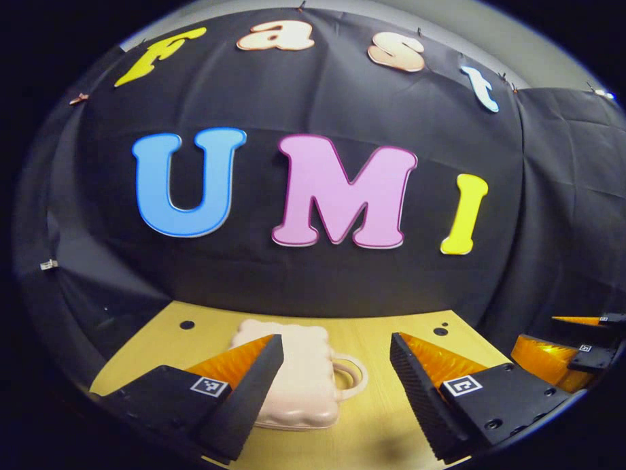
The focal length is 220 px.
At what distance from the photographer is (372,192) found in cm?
54.3

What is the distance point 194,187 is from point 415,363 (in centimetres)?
58.3

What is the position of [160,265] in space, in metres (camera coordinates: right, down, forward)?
(-0.487, 0.106, 0.559)

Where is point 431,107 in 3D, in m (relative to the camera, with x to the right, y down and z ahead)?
(0.355, -0.457, 0.495)

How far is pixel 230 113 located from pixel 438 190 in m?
0.628

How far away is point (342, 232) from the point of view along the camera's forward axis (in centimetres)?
56.1

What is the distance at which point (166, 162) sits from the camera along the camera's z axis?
460 millimetres

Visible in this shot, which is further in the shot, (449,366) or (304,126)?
(304,126)

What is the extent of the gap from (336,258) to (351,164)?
0.943ft

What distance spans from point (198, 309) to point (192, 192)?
0.455 m

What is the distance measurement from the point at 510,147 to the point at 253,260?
1.061 m

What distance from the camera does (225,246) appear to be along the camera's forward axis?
1.814ft

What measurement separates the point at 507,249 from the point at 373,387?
0.799 m

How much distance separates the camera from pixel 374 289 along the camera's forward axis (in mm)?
634

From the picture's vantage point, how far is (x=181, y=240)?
0.535 meters

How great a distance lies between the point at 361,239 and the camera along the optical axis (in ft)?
1.876

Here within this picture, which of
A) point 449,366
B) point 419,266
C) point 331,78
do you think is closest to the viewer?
point 449,366

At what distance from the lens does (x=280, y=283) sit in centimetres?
61.5

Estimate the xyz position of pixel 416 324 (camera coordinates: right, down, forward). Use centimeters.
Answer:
(36.4, 36.7, 65.2)

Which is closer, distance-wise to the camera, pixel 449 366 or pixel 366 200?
pixel 449 366

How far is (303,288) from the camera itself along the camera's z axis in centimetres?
62.6

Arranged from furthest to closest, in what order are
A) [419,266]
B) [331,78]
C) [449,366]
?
[419,266]
[331,78]
[449,366]
